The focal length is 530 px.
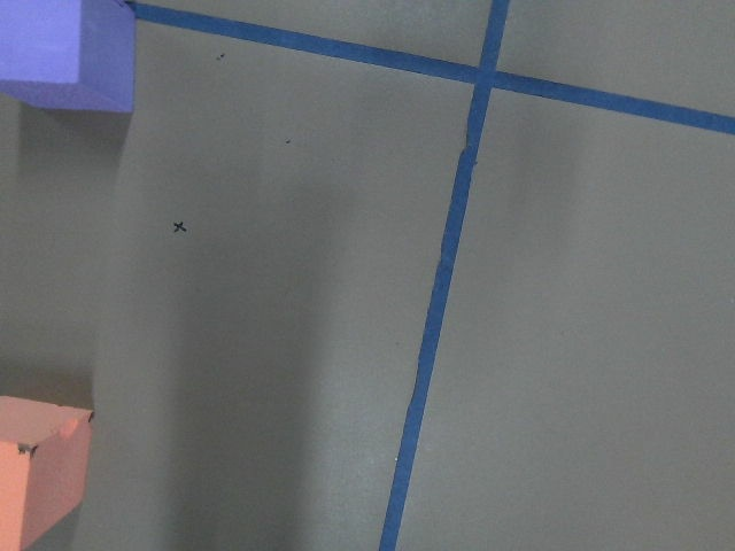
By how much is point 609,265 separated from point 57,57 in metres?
0.324

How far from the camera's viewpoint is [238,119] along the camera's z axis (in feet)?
1.058

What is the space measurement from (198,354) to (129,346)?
0.043m

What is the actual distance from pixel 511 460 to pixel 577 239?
0.472 feet

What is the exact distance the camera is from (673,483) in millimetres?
333

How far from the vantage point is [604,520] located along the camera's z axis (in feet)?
1.098

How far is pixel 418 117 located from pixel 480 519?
0.832 ft

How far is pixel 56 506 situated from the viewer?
0.307 meters

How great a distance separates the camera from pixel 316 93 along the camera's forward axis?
321 mm

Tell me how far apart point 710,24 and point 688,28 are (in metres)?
0.013

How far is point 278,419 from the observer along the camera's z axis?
1.092 feet

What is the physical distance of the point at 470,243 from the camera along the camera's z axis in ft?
1.068

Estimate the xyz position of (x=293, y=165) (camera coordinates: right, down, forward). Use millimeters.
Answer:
(-46, -66, 324)

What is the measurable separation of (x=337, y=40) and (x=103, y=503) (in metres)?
0.324

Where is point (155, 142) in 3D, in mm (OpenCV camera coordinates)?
(-130, -80, 324)

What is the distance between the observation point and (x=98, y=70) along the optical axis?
0.281 metres

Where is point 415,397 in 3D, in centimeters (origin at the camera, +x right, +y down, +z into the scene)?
(2.9, 7.7, 33.1)

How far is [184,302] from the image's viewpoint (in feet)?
1.080
